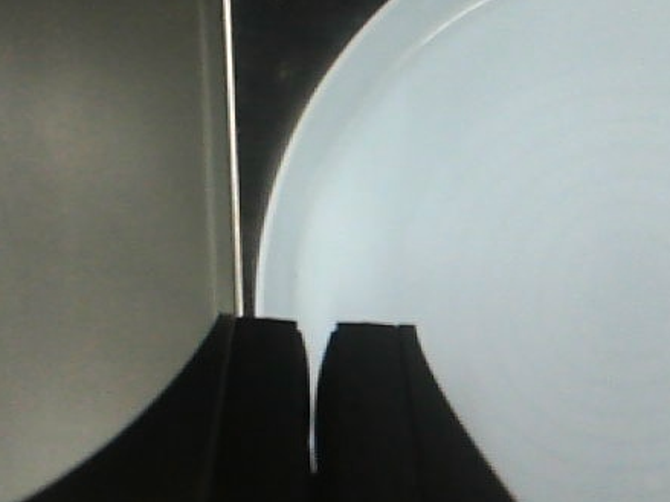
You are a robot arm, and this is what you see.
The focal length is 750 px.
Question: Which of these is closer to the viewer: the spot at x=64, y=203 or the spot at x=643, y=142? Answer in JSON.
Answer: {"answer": "spot at x=643, y=142"}

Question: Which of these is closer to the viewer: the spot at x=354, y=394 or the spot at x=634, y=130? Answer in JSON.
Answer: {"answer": "spot at x=354, y=394"}

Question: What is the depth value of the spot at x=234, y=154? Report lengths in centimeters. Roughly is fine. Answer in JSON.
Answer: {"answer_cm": 18}

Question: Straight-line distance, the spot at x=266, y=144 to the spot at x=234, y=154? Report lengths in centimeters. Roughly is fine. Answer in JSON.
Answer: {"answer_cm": 1}

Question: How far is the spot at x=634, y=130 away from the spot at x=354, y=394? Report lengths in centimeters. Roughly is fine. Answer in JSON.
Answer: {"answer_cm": 12}

